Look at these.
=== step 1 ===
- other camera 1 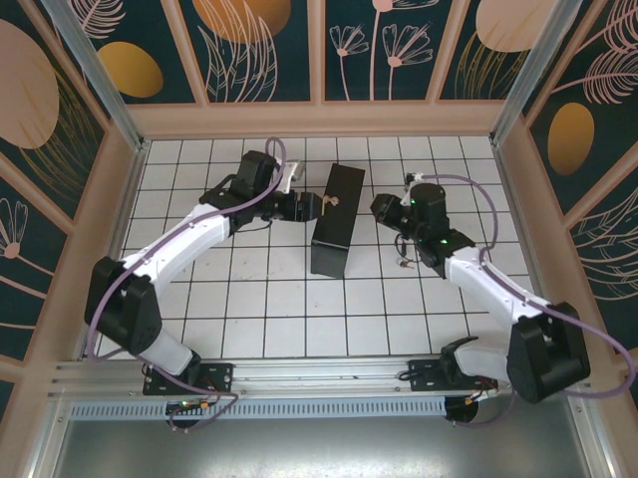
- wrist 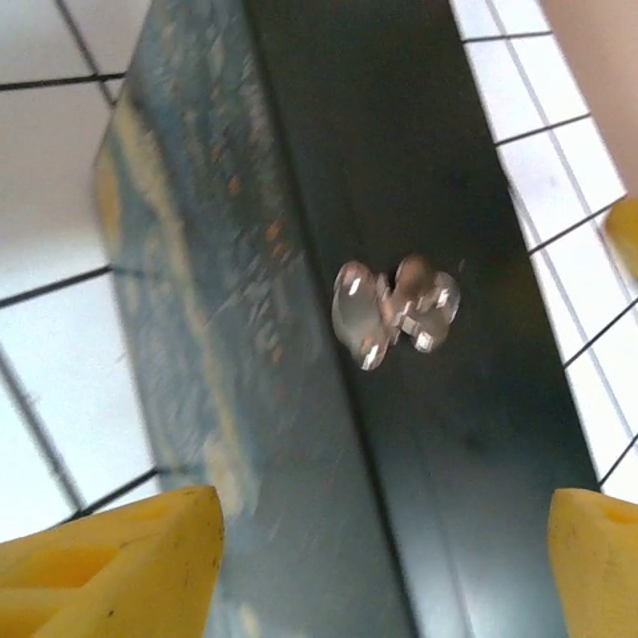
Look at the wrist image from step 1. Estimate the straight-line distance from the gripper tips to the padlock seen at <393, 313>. 4.9 cm.
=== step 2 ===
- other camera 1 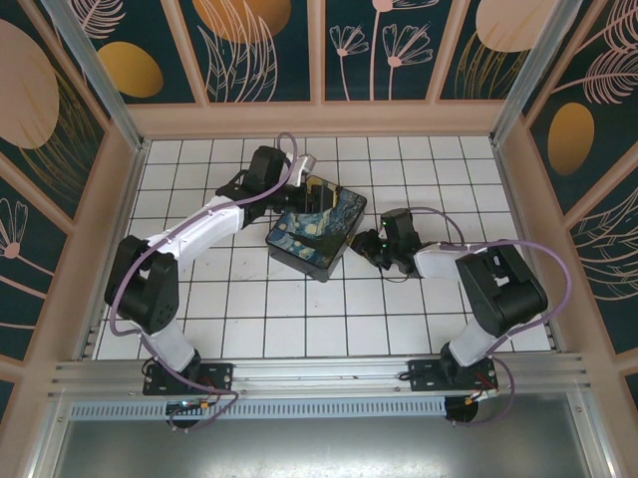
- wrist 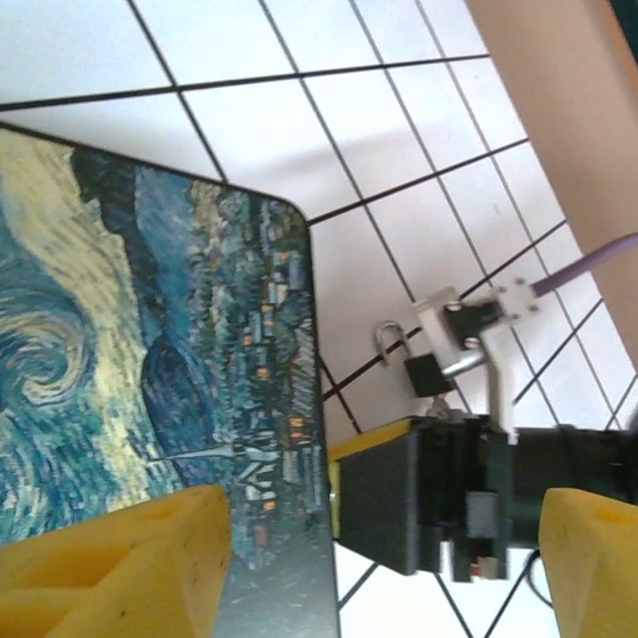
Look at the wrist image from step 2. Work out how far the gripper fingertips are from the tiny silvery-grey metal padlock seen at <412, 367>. Something like 27.2 cm.
